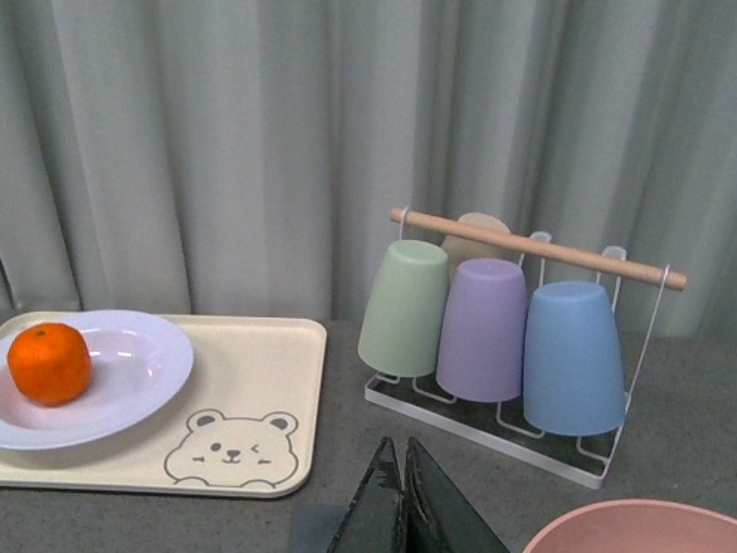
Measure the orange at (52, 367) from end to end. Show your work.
Actual size ≈ 8.0 cm
Opposite edges: (32, 326), (68, 399)
Size in pixels = √((68 - 32)² + (399 - 326)²) = 81 px
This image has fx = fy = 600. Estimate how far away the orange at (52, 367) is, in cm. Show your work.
Depth = focal length × actual size / size in pixels = 600 × 8.0 / 81 = 59.3 cm
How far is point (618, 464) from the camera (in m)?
0.524
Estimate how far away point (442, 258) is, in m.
0.508
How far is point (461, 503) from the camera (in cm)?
8.1
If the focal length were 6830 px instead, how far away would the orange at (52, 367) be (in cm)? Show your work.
Depth = focal length × actual size / size in pixels = 6830 × 8.0 / 81 = 674.6 cm
